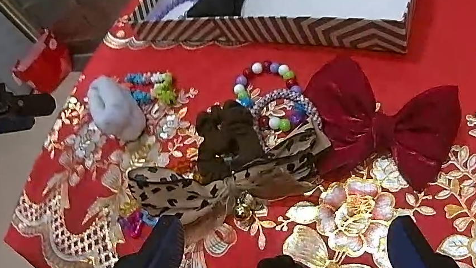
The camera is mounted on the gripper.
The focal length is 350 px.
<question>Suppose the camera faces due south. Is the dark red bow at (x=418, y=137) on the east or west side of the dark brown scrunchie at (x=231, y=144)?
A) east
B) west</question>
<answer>B</answer>
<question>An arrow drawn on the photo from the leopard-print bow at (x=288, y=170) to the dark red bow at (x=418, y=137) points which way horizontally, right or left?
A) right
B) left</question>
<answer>A</answer>
